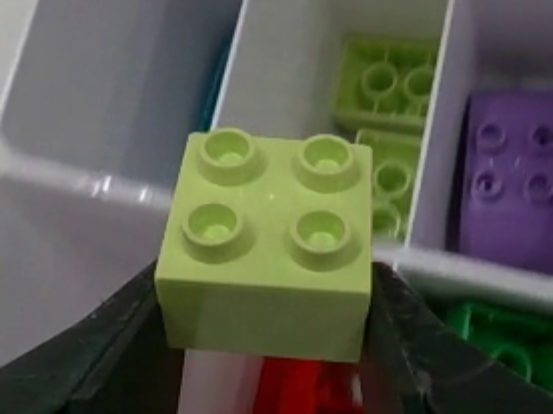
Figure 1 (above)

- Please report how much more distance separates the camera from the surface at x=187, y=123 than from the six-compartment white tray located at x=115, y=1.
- 51 mm.
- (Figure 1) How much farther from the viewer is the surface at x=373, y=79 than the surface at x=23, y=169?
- 97 mm.
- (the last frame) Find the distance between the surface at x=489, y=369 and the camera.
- 92 mm.
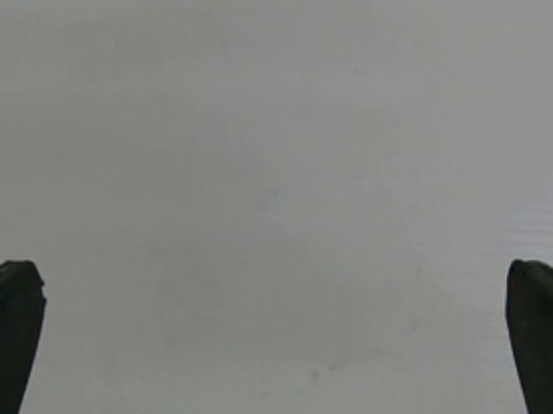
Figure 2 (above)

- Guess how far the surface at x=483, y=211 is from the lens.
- 297 mm.
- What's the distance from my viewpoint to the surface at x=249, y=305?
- 297 mm.
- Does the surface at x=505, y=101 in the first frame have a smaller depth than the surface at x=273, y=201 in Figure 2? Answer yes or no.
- Yes.
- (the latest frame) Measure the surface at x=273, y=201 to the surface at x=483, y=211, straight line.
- 81 mm.
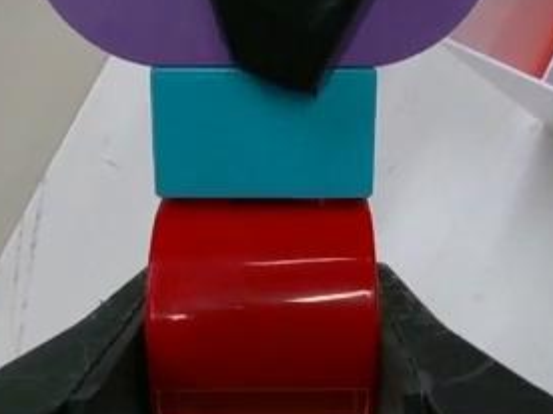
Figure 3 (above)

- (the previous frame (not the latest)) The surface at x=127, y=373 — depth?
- 294 mm.
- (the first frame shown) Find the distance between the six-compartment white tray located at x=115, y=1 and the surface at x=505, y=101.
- 127 mm.
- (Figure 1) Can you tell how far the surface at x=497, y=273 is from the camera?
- 200 mm.
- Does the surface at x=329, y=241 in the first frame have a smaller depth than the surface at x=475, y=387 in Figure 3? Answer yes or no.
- No.
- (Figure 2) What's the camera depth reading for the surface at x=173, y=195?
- 314 mm.
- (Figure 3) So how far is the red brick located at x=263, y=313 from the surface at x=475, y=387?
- 34 mm.
